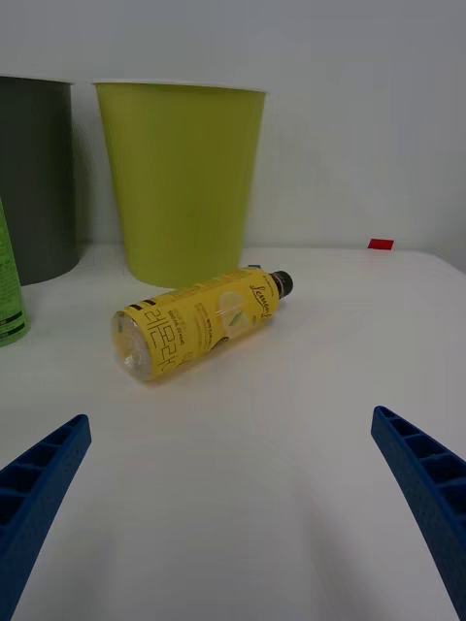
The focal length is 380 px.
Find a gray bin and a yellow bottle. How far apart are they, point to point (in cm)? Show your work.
Gray bin: pixel (33, 180), depth ≈ 42.9 cm
Yellow bottle: pixel (199, 323), depth ≈ 32.2 cm
Gap across the image ≈ 25.4 cm
Depth gap = 42.9 − 32.2 = 10.7 cm
Straight-line distance = √(gap across the image² + depth gap²) = √(25.4² + 10.7²) = 27.6 cm
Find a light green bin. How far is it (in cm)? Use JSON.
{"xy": [181, 184], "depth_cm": 41.7}
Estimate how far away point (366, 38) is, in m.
0.511
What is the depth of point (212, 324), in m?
0.331
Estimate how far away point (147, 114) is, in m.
0.375
